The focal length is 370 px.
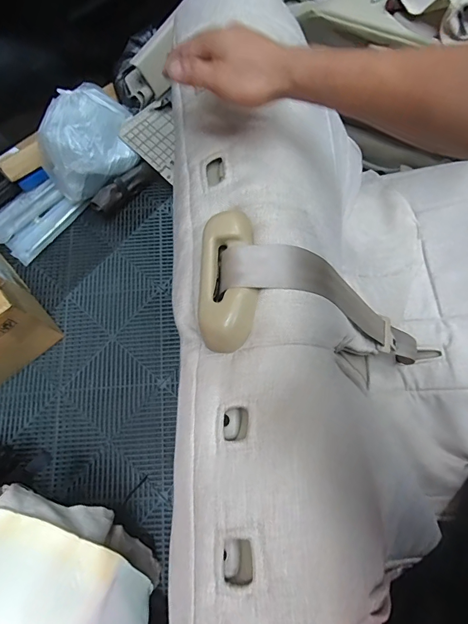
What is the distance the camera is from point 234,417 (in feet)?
1.154

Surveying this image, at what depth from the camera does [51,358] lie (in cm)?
102.2

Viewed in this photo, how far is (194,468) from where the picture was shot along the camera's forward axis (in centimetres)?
34.2

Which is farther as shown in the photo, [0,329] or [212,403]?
[0,329]

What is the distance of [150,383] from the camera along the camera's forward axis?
3.255 feet

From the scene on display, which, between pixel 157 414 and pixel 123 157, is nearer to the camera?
pixel 157 414

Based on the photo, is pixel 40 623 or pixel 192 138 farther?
pixel 40 623

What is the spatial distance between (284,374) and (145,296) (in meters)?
0.785

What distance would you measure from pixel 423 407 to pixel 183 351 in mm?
630

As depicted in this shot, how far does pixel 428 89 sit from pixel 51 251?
1.093 meters

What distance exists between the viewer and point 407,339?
2.426ft

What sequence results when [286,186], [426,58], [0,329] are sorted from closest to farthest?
[426,58]
[286,186]
[0,329]

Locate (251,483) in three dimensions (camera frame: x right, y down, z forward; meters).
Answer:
(0.015, 0.148, 0.318)

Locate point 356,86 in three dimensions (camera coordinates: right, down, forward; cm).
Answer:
(10.7, -19.8, 32.2)

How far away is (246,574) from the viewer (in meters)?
0.305

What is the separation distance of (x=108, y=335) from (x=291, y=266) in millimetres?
775

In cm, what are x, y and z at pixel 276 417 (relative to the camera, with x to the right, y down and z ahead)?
(3.9, 9.6, 33.7)

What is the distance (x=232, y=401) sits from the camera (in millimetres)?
348

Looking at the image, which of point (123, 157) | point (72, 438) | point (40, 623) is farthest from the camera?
point (123, 157)

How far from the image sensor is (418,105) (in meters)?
0.300

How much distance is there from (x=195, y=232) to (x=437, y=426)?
0.685 metres

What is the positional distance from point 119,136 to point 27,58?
392mm

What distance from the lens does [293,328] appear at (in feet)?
1.215
